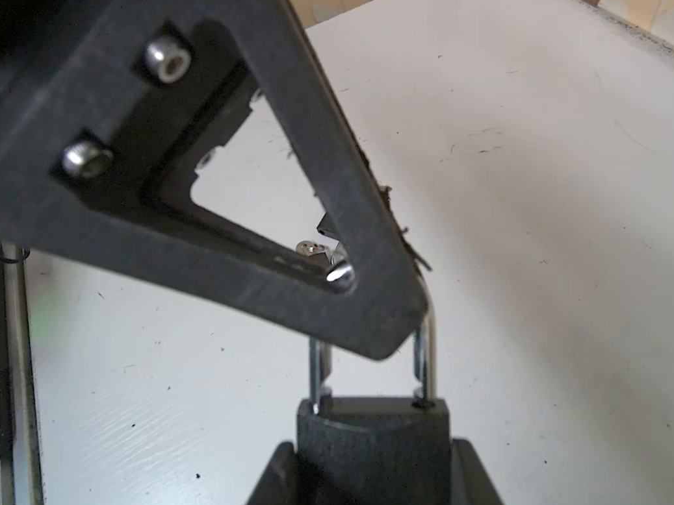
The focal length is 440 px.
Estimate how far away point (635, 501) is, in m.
0.264
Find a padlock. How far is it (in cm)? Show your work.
Location: (375, 445)
Endpoints: (297, 442), (450, 435)
Apparent size = √((450 − 297)² + (442 − 435)²) = 153 px
Physical size ≈ 3.1 cm
Depth = focal length × physical size / apparent size = 440 × 3.1 / 153 = 8.9 cm
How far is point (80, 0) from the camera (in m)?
0.068
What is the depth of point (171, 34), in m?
0.073
